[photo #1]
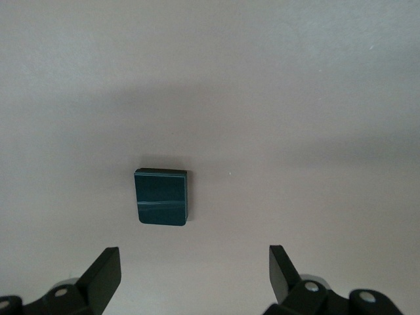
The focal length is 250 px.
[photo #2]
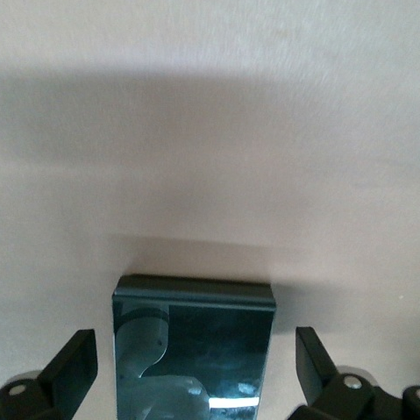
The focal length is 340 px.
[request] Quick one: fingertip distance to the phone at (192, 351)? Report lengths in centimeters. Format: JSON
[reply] {"result_cm": 1.6}
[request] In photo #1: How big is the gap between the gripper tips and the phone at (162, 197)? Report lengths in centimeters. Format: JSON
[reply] {"result_cm": 19.7}
